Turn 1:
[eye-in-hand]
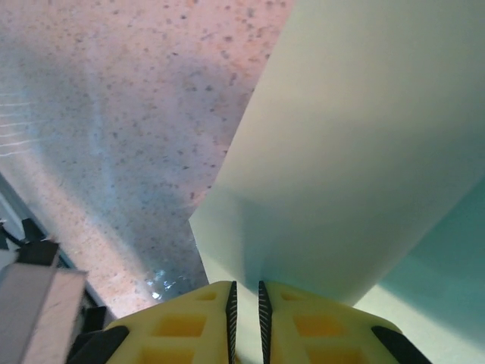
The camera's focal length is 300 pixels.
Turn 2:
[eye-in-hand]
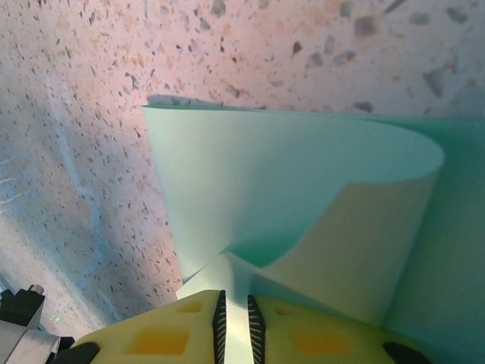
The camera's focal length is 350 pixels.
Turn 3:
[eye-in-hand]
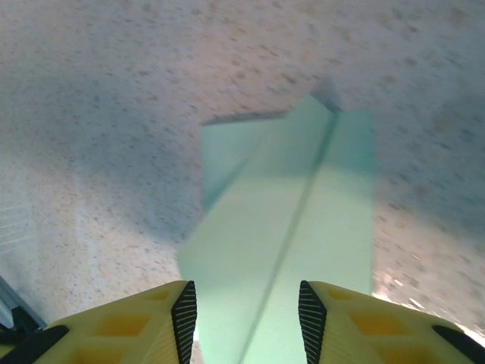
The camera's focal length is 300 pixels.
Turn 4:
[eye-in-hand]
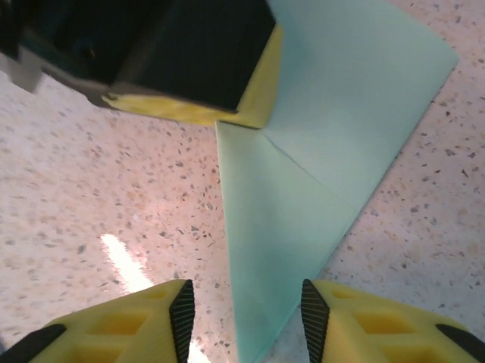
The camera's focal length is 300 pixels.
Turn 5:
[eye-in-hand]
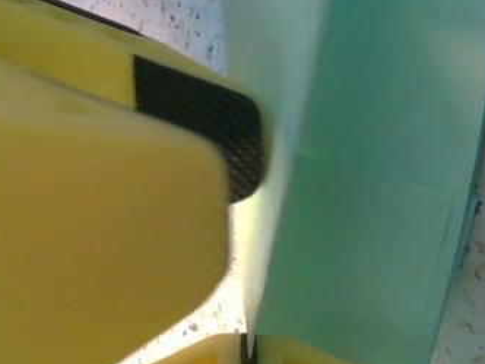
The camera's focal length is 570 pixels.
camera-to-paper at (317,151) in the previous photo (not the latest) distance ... 0.16 metres
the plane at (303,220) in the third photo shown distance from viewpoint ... 0.14 metres
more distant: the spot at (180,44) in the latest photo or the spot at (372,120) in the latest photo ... the spot at (180,44) in the latest photo
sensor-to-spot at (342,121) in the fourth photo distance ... 0.16 metres
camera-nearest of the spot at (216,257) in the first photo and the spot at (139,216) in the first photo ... the spot at (216,257) in the first photo
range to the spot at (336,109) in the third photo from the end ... 0.13 metres
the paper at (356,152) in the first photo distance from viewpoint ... 0.07 metres
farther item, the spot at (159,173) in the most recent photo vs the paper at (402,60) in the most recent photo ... the paper at (402,60) in the most recent photo
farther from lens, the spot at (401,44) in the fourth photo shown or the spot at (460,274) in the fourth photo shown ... the spot at (401,44) in the fourth photo shown
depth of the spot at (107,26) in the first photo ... 0.15 metres
